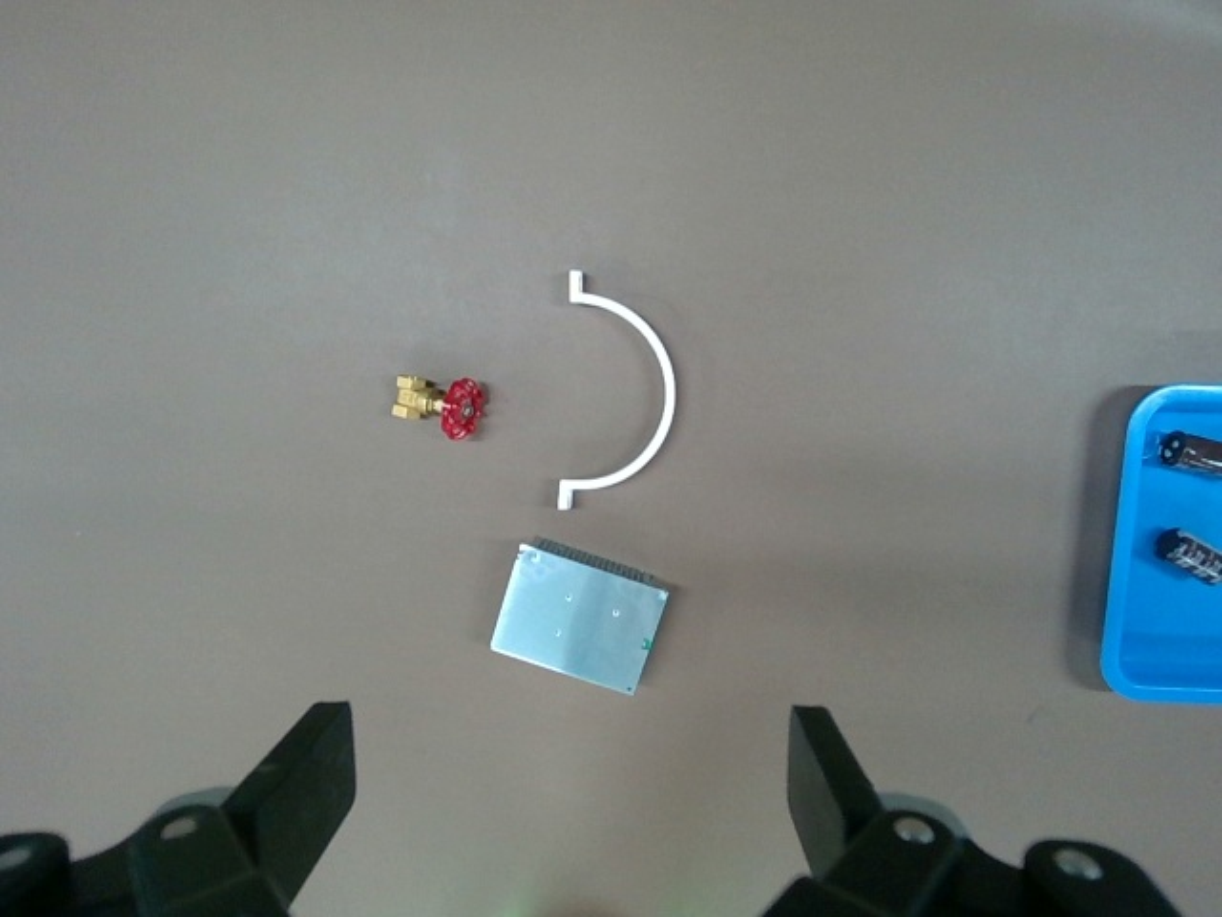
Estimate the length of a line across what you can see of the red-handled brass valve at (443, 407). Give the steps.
Physical span ≈ 7.5 cm
Opposite edges: (394, 406), (482, 409)
Apparent span = √((482 − 394)² + (409 − 406)²) = 88 px
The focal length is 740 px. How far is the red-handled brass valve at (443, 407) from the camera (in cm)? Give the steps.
Distance = focal length × physical span / apparent span = 740 × 7.5 / 88 = 63.1 cm
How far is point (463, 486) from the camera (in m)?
0.65
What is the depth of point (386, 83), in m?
0.61
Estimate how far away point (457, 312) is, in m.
0.63
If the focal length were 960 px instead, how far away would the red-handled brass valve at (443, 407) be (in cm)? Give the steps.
Distance = focal length × physical span / apparent span = 960 × 7.5 / 88 = 81.8 cm
